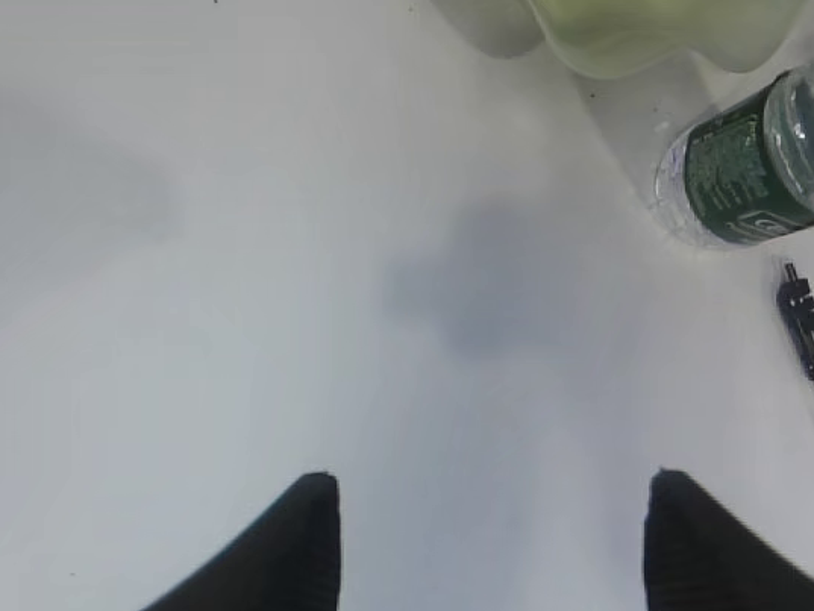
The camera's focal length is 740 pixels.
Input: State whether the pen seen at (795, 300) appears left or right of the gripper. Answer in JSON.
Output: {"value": "right"}
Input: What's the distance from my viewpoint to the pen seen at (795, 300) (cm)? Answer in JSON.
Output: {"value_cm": 36.1}
